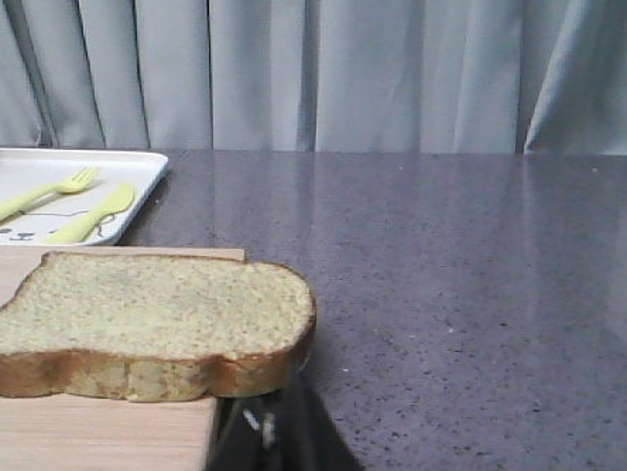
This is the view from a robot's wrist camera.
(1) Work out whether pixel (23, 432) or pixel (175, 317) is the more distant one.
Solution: Pixel (175, 317)
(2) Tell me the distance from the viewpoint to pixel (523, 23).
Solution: Around 73.5cm
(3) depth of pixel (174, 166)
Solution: Around 70.1cm
